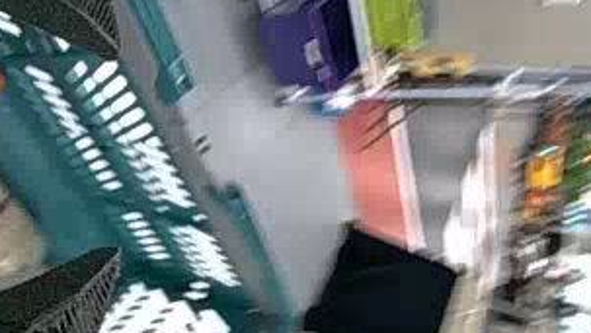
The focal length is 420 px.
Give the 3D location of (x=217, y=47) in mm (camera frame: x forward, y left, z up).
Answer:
(1746, 328, 500)

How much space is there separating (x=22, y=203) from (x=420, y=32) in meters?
1.59

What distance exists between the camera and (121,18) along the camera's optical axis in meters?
0.25

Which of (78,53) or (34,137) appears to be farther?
(34,137)

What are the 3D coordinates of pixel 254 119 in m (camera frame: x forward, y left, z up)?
(1.957, 0.192, 0.219)

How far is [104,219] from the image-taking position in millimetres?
485

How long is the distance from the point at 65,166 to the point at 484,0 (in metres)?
1.79

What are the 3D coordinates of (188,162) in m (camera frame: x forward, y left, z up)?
(0.318, 0.081, 0.003)

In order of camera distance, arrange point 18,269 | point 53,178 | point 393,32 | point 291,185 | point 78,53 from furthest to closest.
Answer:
1. point 291,185
2. point 393,32
3. point 53,178
4. point 18,269
5. point 78,53

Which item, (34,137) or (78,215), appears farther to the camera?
(78,215)

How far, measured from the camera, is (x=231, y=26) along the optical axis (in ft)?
5.92

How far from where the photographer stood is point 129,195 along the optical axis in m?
0.42

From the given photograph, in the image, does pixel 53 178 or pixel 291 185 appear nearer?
pixel 53 178

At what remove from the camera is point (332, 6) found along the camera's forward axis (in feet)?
5.72

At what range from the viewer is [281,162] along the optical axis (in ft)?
7.06

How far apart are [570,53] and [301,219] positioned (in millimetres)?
1452

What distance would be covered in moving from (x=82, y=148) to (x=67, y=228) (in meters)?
0.11

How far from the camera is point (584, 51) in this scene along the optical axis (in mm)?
1670

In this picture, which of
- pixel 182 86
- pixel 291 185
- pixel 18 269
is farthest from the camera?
pixel 291 185

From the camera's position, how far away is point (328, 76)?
5.688 ft

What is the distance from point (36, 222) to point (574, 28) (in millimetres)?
1907

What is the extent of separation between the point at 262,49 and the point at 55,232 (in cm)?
164.3

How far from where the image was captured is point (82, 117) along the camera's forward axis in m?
0.36
